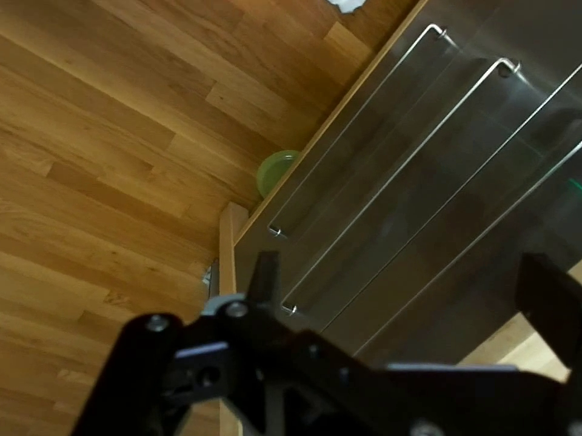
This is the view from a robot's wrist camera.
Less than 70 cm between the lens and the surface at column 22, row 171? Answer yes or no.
No.
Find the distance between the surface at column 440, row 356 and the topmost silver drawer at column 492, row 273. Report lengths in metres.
Roughly 0.100 m.
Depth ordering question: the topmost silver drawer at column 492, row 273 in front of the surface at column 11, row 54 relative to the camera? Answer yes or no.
Yes.
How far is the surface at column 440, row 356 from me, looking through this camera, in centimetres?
Estimated at 44.8 cm.
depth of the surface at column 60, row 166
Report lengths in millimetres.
Its depth is about 1165 mm.
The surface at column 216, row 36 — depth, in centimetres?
The surface at column 216, row 36 sits about 104.2 cm away.
